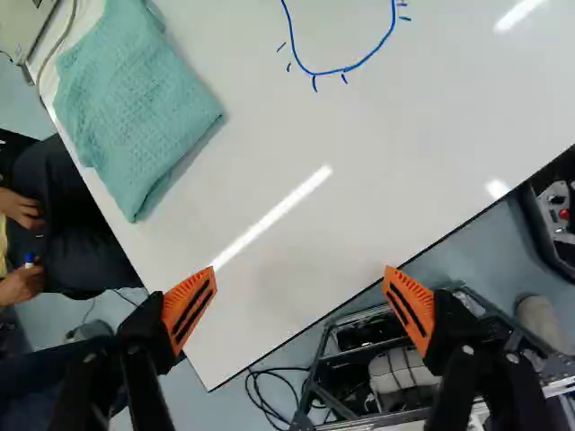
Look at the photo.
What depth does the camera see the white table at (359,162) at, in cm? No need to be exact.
approx. 18 centimetres

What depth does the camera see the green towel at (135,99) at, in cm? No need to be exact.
approx. 23 centimetres

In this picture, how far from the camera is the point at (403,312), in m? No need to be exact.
approx. 0.15 metres

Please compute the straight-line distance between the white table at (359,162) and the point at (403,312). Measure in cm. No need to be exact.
approx. 12 centimetres

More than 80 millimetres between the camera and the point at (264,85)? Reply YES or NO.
YES

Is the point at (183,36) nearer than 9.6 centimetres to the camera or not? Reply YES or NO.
NO

